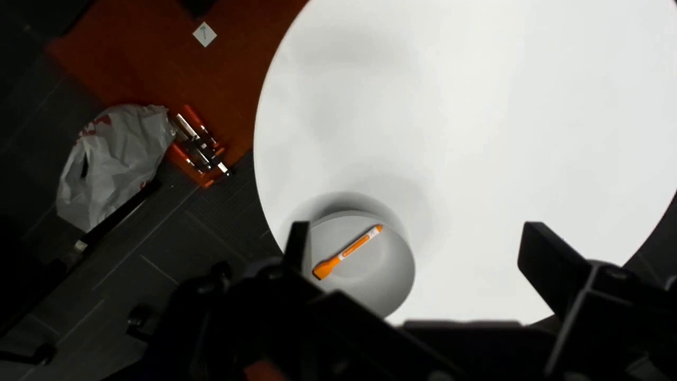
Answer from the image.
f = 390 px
How long is the bag please? Reply in plain English.
About 39.9 centimeters.

